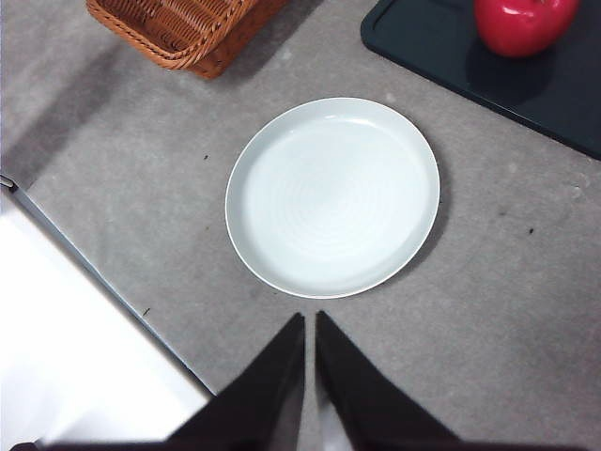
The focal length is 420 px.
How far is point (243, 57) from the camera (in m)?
0.459
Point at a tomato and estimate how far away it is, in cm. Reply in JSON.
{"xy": [523, 23], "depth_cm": 32.5}
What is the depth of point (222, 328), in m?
0.360
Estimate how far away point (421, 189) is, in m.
0.351
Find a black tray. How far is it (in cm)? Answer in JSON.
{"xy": [451, 56], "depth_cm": 38.9}
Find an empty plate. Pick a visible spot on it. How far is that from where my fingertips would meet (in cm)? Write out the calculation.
Where the fingertips would meet: pixel (311, 326), depth ≈ 12.3 cm
Empty plate: pixel (333, 196), depth ≈ 37.3 cm
Ahead = object depth - fingertip depth = 37.3 - 12.3 = 25.0 cm
Right of the fingertips ≈ 2.2 cm
Down from the fingertips ≈ -5.4 cm
Total distance = sqrt(ahead^2 + right^2 + down^2) = sqrt(25.0^2 + 2.2^2 + (-5.4)^2) = 25.7 cm
